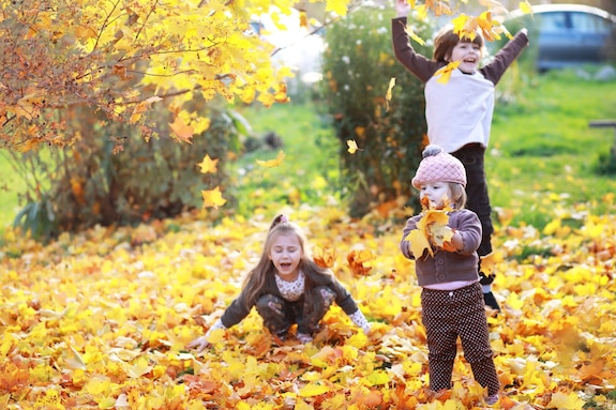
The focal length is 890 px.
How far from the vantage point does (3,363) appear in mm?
3613

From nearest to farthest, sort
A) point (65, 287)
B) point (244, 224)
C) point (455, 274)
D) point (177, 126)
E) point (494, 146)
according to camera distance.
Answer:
1. point (455, 274)
2. point (177, 126)
3. point (65, 287)
4. point (244, 224)
5. point (494, 146)

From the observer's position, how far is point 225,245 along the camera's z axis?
6406 millimetres

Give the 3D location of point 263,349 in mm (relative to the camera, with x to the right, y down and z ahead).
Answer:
(-197, 633, 3920)

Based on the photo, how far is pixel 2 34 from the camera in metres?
3.24

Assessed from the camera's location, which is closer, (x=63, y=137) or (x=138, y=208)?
(x=63, y=137)

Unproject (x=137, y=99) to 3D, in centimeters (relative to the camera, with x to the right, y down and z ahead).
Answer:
(-68, -42, 357)

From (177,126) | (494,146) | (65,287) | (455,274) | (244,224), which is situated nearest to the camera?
(455,274)

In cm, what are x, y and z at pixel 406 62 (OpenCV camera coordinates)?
(47, -68, 429)

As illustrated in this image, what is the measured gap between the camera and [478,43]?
164 inches

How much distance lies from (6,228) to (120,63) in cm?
457

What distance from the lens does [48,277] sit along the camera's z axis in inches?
225

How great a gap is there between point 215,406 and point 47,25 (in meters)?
1.48

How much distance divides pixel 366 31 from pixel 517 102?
569 cm

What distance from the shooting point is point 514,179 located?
7909 mm

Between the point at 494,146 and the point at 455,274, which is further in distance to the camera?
the point at 494,146

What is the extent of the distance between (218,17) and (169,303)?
6.48ft

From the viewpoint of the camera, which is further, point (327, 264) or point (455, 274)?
point (327, 264)

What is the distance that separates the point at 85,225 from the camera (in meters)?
7.32

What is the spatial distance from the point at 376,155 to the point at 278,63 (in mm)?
2642

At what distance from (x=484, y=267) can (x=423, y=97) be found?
9.06 ft

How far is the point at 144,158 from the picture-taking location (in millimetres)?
7300

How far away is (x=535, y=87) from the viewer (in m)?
13.4
